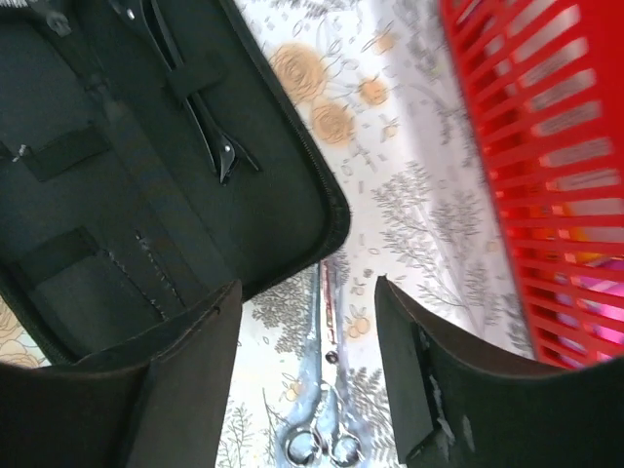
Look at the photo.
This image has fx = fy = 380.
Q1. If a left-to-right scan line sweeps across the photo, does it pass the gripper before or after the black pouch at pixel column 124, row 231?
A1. After

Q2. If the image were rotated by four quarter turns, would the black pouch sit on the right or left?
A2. Left

